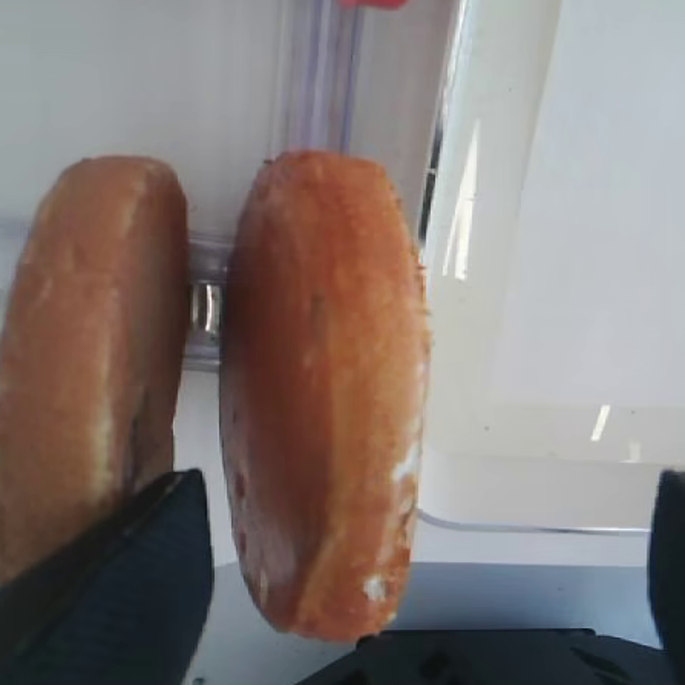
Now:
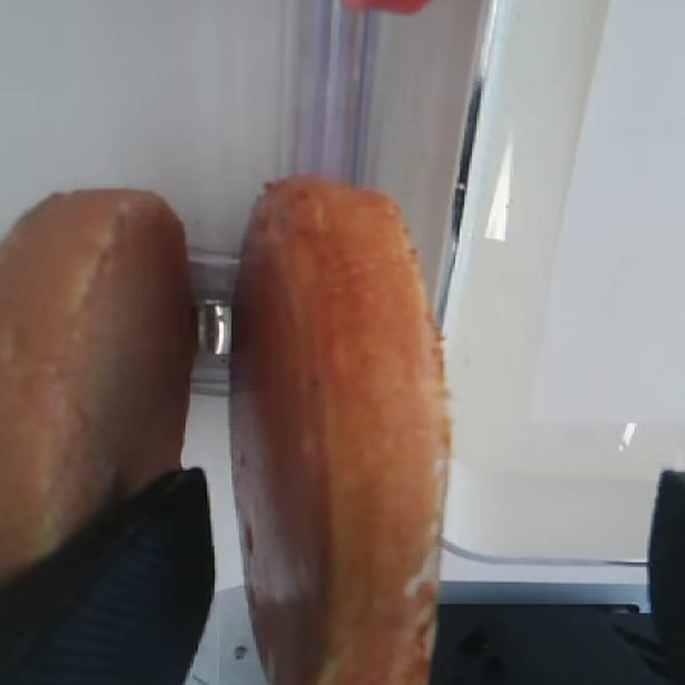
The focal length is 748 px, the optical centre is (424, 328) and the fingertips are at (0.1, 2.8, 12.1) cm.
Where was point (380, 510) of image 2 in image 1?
[373, 401]
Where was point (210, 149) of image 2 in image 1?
[209, 143]
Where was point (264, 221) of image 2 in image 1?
[265, 189]
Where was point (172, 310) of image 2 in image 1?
[177, 275]
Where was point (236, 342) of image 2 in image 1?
[227, 317]
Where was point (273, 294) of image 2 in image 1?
[273, 248]
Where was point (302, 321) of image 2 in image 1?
[305, 254]
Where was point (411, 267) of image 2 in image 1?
[396, 212]
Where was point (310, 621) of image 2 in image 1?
[309, 509]
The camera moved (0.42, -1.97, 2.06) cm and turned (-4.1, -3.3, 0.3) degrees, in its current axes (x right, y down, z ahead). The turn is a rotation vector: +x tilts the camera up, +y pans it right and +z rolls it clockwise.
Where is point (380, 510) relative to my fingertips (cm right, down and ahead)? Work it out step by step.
Same point in image 1: (373, 401)
Lens distortion: small
Without the rotation = (373, 401) rotated by (4.1, 3.3, -0.3) degrees = (417, 347)
Disparity in y = 347 − 510 = -163 px
Pixels from centre = 347 − 328 = 19 px
Depth = (focal length × move down − pixels from centre × move ahead) ÷ disparity = (748 × (-1.97) − 19 × 2.06) ÷ (-163) = (-1473.56 − 39.14) ÷ (-163) = -1512.7 ÷ (-163) = 9.3 cm
Right of the camera = (x − centre x) × depth ÷ focal length = (380 − 424) × 9.3 ÷ 748 = -0.5 cm
Down from the camera = (y − centre y) × depth ÷ focal length = (510 − 328) × 9.3 ÷ 748 = 2.3 cm
Offset = (right, down, depth) − fingertips = (-0.5, 2.3, 9.3) − (0.1, 2.8, 12.1) = (-0.6, -0.5, -2.8) cm
Between the fingers? maybe
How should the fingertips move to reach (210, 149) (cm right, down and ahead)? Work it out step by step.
Same point in image 1: (209, 143)
Lens distortion: small
Without the rotation = (209, 143) rotated by (4.1, 3.3, -0.3) degrees = (250, 89)
Disparity in y = 89 − 149 = -60 px
Pixels from centre = 89 − 328 = -239 px
Depth = (focal length × move down − pixels from centre × move ahead) ÷ disparity = (748 × (-1.97) − (-239) × 2.06) ÷ (-60) = (-1473.56 − (-492.34)) ÷ (-60) = -981.22 ÷ (-60) = 16.4 cm
Right of the camera = (x − centre x) × depth ÷ focal length = (210 − 424) × 16.4 ÷ 748 = -4.7 cm
Down from the camera = (y − centre y) × depth ÷ focal length = (149 − 328) × 16.4 ÷ 748 = -3.9 cm
Offset = (right, down, depth) − fingertips = (-4.7, -3.9, 16.4) − (0.1, 2.8, 12.1) = (-4.8, -6.7, 4.3) cm
Between the fingers? no
